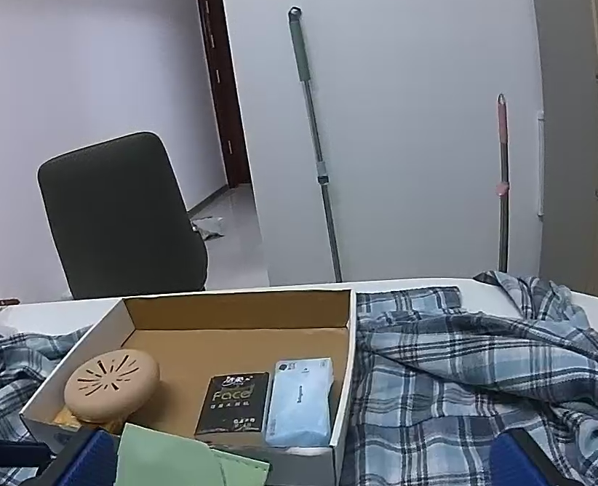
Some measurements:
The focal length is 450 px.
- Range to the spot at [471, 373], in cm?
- 30 centimetres
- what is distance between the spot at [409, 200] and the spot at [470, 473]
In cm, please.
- 123 centimetres
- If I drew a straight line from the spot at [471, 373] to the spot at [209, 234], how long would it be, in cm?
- 300 centimetres
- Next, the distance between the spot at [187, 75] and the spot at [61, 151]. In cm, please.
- 177 centimetres
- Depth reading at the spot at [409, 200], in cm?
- 140 centimetres
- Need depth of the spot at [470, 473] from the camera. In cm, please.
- 23 centimetres
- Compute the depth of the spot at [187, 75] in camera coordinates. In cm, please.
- 367 centimetres
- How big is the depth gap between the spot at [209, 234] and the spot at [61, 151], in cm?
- 98 centimetres
